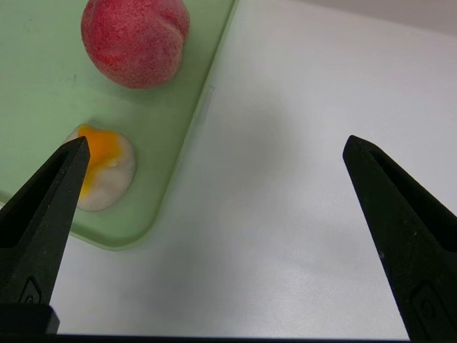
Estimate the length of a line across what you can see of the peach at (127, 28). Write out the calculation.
True size ≈ 6.6 cm
Edge pixels: (82, 18), (183, 42)
Size in pixels = √((183 - 82)² + (42 - 18)²) = 104 px
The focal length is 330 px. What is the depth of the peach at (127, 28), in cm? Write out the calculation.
Depth = focal length × true size / size in pixels = 330 × 6.6 / 104 = 20.9 cm
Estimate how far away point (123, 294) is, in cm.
24.3
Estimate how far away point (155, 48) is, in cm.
20.5
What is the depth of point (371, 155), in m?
0.097
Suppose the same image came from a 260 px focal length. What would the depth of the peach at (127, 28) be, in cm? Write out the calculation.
Depth = focal length × true size / size in pixels = 260 × 6.6 / 104 = 16.5 cm
